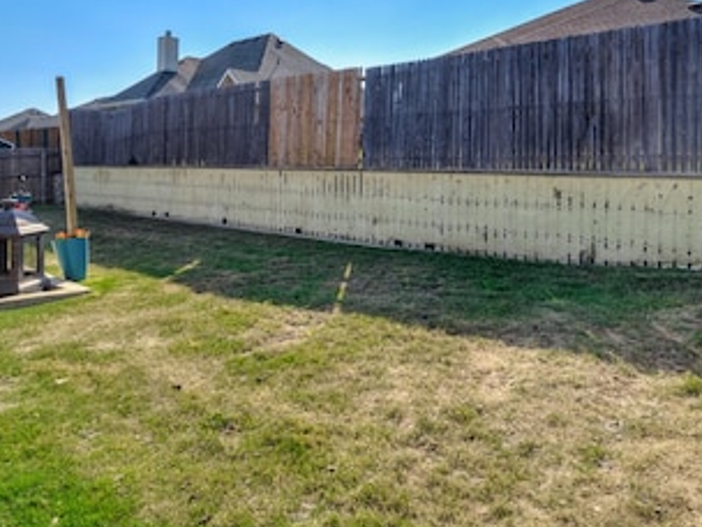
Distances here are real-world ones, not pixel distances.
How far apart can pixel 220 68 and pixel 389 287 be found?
67.1 feet

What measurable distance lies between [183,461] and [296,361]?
163cm

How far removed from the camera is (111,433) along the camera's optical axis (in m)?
3.54

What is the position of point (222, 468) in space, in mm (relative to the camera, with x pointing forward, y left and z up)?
(3188, 680, -1030)

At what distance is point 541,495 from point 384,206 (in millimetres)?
7515

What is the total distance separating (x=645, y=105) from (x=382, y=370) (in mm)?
5178

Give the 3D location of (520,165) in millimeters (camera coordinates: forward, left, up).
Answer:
(8639, -2304, 1419)

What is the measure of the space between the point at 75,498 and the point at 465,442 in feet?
6.61

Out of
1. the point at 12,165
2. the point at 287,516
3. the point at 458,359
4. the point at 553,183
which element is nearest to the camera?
the point at 287,516

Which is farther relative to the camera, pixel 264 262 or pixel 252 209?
pixel 252 209

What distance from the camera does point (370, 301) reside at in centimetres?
671

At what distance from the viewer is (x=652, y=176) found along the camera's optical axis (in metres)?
7.57

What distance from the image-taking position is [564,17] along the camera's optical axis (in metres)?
15.7

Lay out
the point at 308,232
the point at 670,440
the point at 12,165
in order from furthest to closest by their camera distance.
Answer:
the point at 12,165
the point at 308,232
the point at 670,440

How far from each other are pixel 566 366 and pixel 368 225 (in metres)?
6.16

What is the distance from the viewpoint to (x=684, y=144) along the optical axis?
7.35m

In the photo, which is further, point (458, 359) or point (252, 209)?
point (252, 209)

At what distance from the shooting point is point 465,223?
929cm

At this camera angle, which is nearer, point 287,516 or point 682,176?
point 287,516

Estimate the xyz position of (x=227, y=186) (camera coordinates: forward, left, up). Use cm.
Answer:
(1295, 278, 174)

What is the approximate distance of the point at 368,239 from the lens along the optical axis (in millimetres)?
10537

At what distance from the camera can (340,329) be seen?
5.66 m

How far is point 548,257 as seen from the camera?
854 centimetres
